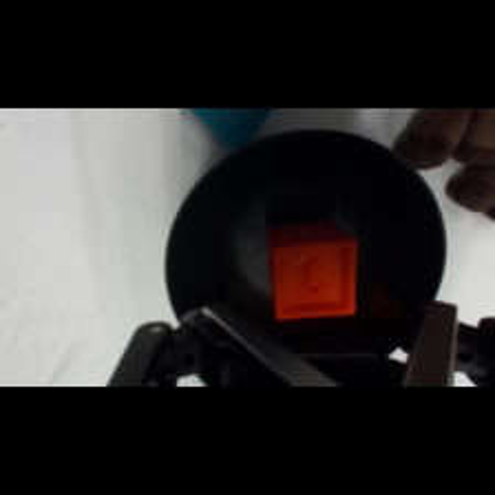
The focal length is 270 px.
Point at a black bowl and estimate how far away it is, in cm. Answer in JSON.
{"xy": [211, 222], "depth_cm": 19.6}
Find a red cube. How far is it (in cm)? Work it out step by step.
Position in the image: (314, 272)
Edge pixels: (270, 270), (356, 270)
Apparent span = 356 − 270 = 86 px
Physical span ≈ 5.8 cm
Distance = focal length × physical span ÷ apparent span = 270 × 5.8 ÷ 86 = 18.2 cm
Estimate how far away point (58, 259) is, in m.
0.224
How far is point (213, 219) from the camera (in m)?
0.197
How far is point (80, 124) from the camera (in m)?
0.195
